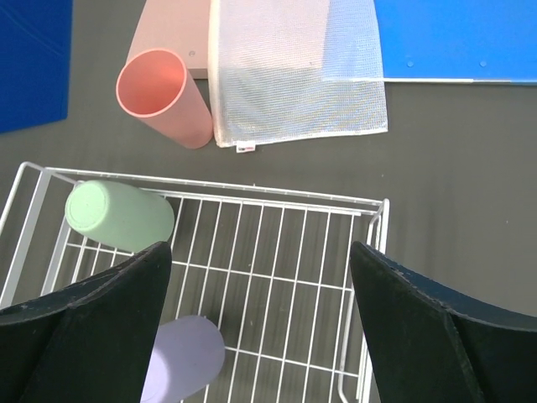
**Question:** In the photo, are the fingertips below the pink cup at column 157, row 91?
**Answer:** yes

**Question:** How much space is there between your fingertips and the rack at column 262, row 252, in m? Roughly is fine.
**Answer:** 0.28 m

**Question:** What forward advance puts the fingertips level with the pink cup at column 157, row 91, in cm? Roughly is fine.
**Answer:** 30 cm

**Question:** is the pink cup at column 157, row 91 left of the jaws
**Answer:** yes

